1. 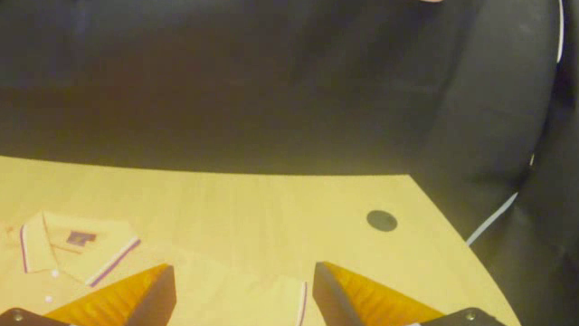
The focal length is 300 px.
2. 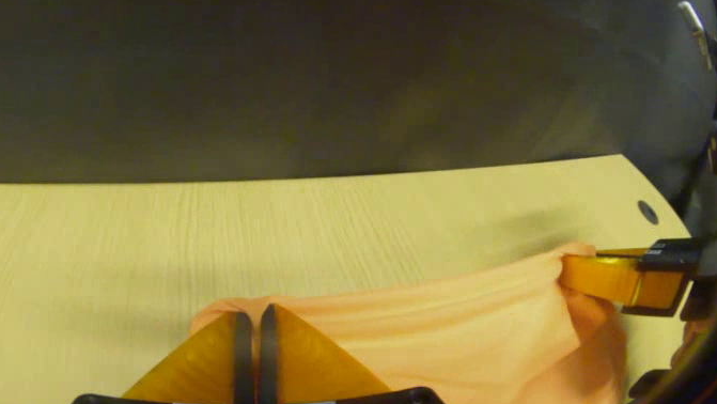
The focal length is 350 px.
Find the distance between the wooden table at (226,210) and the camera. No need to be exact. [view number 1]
44 cm
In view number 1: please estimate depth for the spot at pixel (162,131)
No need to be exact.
46 cm
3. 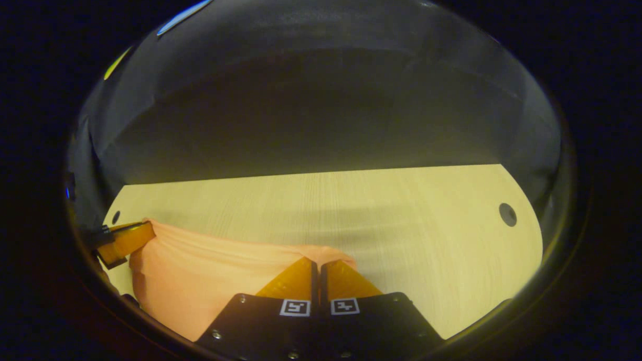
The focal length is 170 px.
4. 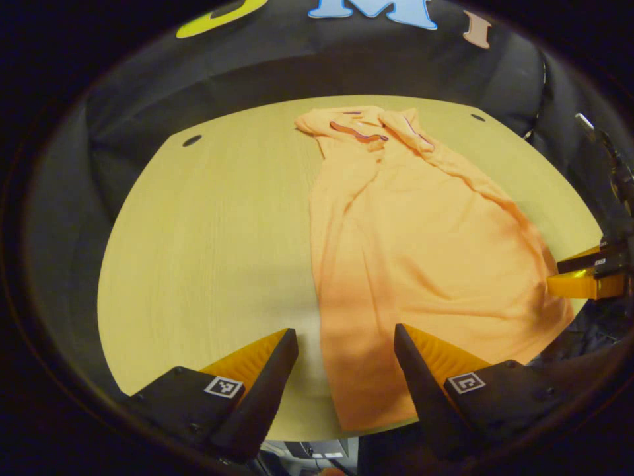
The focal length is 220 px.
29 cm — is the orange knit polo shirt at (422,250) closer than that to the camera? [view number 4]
yes
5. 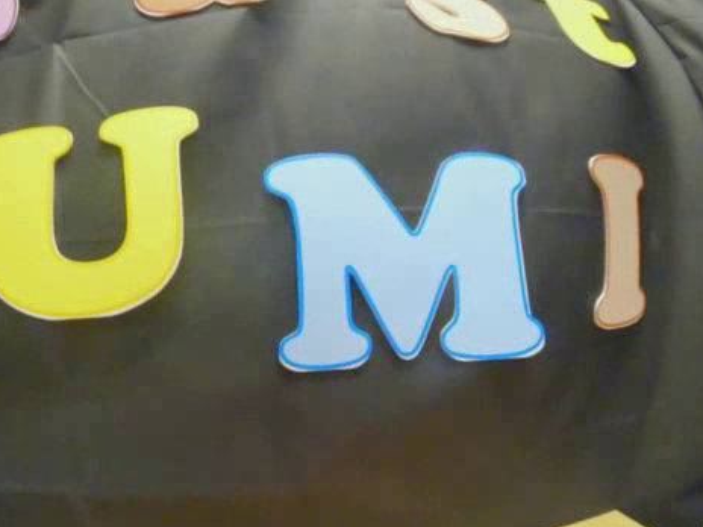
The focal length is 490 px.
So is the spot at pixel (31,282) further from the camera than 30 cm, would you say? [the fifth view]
yes
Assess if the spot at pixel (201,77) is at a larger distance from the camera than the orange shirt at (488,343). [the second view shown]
no
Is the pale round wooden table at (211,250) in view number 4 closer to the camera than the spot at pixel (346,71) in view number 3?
no
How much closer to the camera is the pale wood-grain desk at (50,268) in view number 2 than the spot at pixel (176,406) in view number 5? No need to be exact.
44 cm
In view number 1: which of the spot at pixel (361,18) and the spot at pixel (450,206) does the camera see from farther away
the spot at pixel (450,206)
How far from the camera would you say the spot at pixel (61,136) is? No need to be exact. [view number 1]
44 cm
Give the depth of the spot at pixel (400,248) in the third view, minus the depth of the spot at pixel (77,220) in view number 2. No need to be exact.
-4 cm
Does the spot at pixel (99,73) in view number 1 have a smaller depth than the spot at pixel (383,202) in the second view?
no
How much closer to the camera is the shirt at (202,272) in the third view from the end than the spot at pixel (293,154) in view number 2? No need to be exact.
12 cm
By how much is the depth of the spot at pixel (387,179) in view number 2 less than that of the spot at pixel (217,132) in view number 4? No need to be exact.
13 cm
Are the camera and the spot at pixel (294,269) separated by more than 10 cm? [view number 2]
yes
